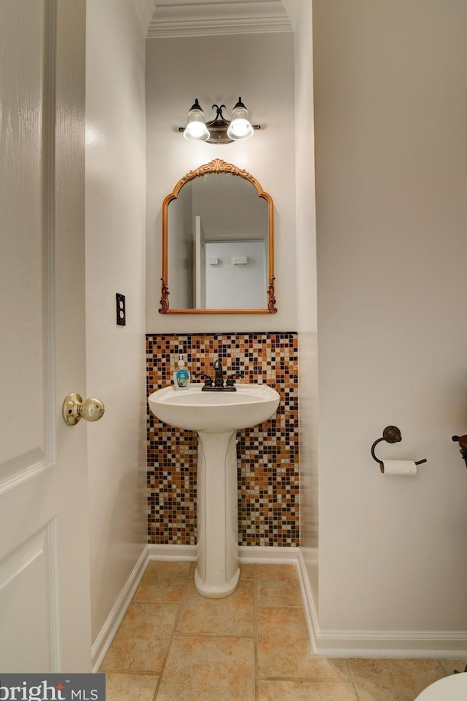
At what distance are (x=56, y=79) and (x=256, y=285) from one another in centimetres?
151

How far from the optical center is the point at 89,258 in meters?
1.39

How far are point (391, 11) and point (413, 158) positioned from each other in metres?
0.53

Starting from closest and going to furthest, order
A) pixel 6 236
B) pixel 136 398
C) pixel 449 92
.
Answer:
pixel 6 236, pixel 449 92, pixel 136 398

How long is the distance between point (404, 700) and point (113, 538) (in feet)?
3.72

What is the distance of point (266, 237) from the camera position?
2.11 metres

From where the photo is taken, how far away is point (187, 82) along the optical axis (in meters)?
2.11

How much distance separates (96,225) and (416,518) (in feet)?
5.21

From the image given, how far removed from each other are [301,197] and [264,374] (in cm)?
90

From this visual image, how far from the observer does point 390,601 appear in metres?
1.45

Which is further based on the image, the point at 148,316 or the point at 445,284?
the point at 148,316

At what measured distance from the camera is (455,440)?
4.44 feet

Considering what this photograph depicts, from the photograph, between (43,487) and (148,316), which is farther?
(148,316)

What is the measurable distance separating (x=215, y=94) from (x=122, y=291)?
124cm

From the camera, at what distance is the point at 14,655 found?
0.57 m

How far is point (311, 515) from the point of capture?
5.45 feet

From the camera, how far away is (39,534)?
2.07 ft

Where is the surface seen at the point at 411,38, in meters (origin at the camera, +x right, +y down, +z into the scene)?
(0.64, -1.12, 1.41)

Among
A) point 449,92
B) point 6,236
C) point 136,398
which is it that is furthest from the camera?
point 136,398

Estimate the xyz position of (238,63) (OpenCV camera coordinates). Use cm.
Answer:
(2, -154, 210)

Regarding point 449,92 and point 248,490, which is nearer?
point 449,92

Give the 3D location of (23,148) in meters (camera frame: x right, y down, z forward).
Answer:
(-0.31, -0.30, 0.58)

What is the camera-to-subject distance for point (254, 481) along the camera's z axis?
2.11 metres
